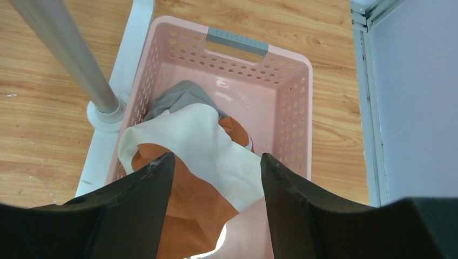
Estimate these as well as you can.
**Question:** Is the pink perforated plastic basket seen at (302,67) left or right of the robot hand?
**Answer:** right

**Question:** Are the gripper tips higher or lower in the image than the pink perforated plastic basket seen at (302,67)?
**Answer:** lower

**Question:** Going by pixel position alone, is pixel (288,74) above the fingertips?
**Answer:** yes

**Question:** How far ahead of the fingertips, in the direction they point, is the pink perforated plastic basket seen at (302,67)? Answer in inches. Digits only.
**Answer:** 7.3

